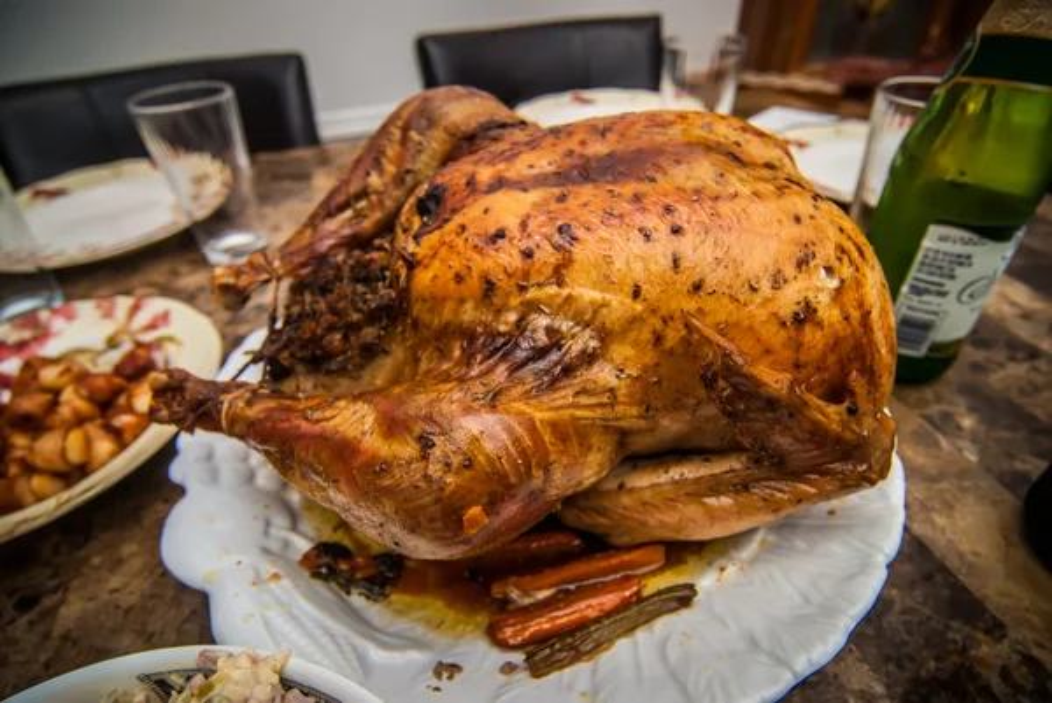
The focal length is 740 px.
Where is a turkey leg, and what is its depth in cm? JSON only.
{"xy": [404, 458], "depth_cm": 30.1}
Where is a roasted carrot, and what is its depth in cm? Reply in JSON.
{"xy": [581, 572], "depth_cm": 35.0}
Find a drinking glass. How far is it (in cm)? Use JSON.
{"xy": [204, 163], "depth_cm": 61.6}
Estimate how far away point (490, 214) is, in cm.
32.4
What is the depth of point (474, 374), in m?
0.313
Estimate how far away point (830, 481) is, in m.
0.307
